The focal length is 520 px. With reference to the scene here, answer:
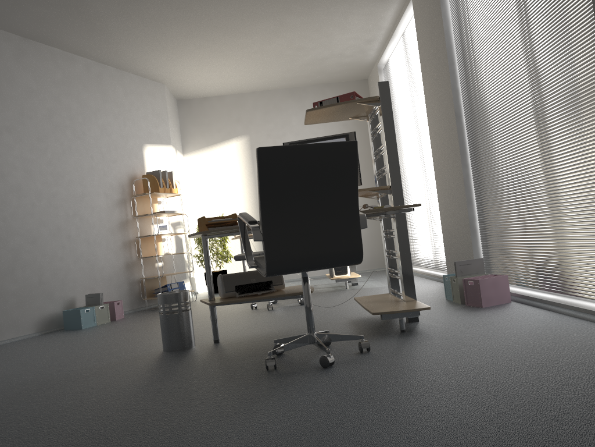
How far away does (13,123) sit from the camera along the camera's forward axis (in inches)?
198

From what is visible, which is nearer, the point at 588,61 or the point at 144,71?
the point at 588,61

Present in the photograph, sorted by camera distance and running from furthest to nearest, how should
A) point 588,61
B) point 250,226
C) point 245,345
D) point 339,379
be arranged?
point 245,345 > point 588,61 > point 250,226 > point 339,379

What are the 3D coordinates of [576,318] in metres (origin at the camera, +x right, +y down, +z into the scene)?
(1.54, 0.52, 2.84)

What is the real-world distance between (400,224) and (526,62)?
4.23 feet

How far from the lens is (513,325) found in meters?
2.85

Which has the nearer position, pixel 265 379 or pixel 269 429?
pixel 269 429

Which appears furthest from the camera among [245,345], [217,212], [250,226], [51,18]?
[217,212]

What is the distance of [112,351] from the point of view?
11.7 feet

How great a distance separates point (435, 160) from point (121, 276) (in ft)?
12.4

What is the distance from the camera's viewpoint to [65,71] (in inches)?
224

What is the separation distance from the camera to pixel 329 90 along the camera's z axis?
26.4ft

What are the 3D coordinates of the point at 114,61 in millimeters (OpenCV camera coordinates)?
(-2197, -1932, 6174)

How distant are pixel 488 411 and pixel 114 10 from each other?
4.82 metres

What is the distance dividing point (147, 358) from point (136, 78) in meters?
4.62

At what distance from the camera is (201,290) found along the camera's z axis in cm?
789

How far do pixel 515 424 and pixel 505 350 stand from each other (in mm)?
889

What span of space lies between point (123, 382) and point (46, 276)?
9.90 feet

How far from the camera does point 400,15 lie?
5.80 m

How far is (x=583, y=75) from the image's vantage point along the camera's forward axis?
8.82ft

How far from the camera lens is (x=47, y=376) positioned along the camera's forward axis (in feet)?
9.80

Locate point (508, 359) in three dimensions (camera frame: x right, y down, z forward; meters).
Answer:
(0.89, 0.58, 2.18)

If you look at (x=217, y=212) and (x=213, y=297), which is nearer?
(x=213, y=297)
